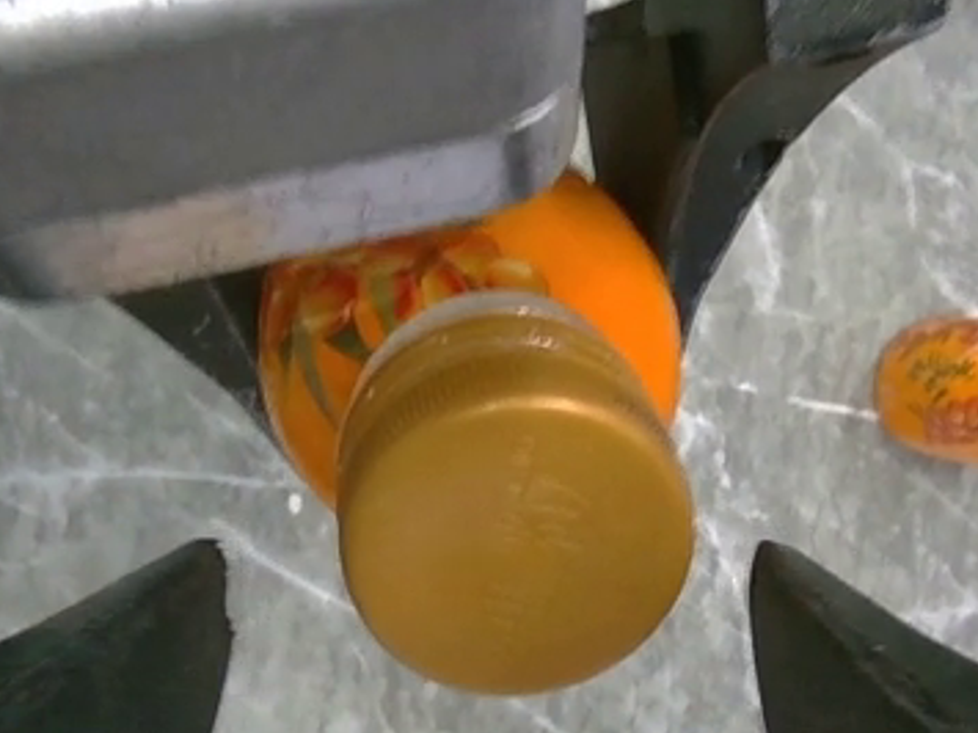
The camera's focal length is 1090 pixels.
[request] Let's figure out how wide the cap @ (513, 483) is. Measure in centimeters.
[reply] Around 3.8cm across.
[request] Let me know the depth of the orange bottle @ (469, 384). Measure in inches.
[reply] 4.5in.
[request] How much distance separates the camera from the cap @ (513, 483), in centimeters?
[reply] Its depth is about 11.4cm.
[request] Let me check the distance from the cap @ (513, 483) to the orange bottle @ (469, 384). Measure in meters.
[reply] The distance is about 0.011m.
